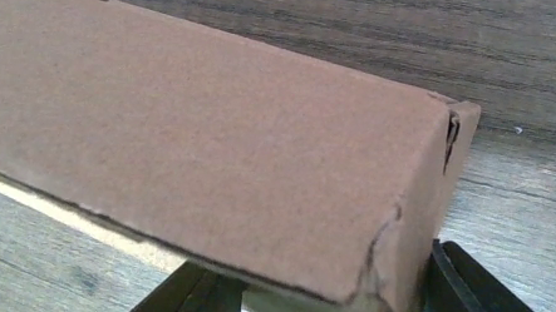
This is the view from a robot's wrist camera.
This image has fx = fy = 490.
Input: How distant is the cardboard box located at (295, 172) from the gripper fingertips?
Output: Approx. 1.0 inches
